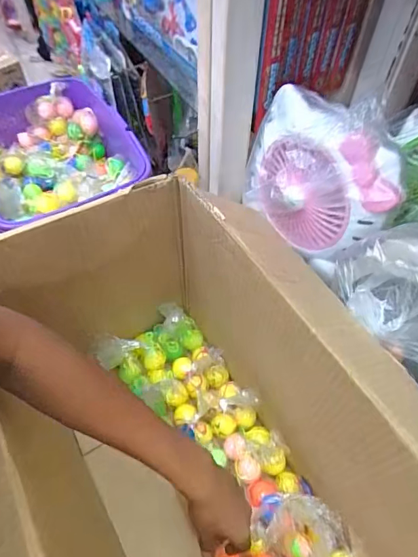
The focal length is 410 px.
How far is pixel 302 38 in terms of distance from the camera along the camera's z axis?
0.650 m

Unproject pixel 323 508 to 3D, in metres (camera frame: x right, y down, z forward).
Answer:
(0.150, 0.301, 0.532)

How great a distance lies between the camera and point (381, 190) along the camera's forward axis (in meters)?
0.531

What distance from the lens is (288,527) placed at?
1.779 feet

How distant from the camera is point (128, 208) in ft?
1.587

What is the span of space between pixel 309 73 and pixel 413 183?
268 millimetres

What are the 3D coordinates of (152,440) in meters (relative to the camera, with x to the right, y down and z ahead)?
(-0.053, 0.151, 0.380)

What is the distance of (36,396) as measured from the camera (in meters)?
0.347

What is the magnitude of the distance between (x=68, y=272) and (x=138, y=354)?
0.718ft

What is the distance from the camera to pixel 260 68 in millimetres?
592

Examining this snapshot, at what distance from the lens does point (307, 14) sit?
2.006 feet

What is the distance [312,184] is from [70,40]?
48.54 inches

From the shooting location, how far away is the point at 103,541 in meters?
0.529

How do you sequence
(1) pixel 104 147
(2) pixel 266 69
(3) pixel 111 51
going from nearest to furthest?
(2) pixel 266 69 → (1) pixel 104 147 → (3) pixel 111 51

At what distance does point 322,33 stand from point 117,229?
48.3cm

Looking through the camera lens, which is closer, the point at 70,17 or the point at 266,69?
the point at 266,69

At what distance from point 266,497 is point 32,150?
79.7 centimetres

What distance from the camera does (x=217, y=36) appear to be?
578 mm

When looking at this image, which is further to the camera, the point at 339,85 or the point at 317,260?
the point at 339,85

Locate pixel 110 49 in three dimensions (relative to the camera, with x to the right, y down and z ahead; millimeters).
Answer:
(-285, -665, 1181)

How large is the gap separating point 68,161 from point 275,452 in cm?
68.6

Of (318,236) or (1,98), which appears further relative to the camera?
(1,98)

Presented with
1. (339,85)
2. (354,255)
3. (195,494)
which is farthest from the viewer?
(339,85)
